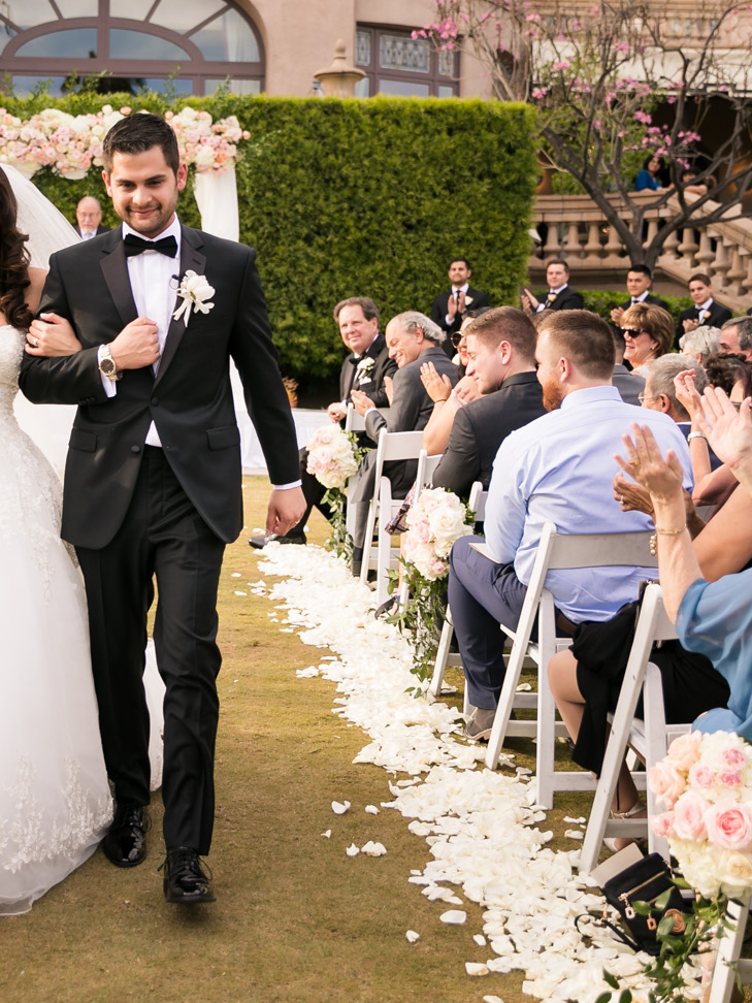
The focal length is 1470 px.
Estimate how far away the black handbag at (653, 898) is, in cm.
412.5
